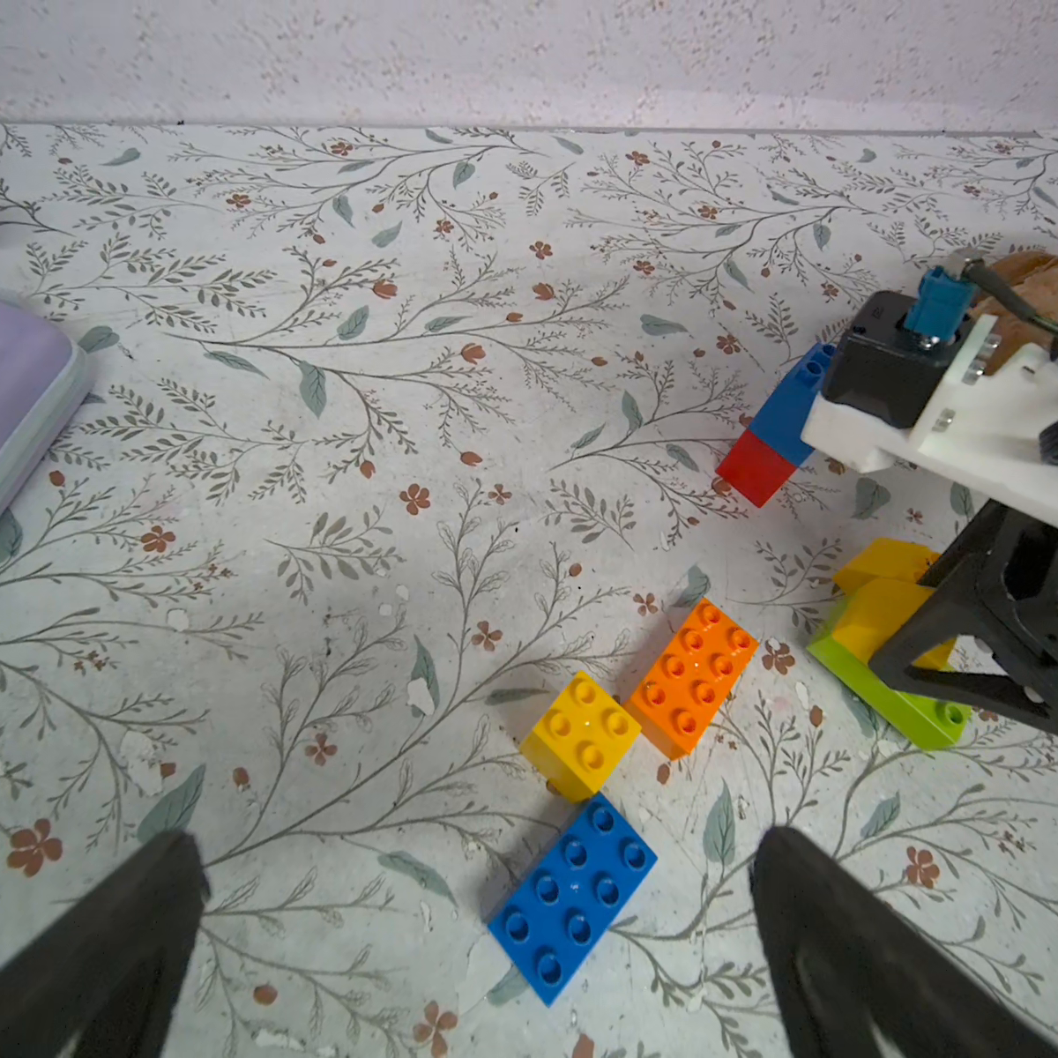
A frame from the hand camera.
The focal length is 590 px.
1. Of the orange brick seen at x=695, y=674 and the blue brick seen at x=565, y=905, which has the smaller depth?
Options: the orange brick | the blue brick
the blue brick
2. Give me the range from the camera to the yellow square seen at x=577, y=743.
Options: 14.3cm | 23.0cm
23.0cm
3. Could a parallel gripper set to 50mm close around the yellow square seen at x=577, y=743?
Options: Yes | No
Yes
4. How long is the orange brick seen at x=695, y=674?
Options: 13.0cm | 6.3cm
6.3cm
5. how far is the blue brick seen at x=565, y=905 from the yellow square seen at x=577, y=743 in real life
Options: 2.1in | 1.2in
2.1in
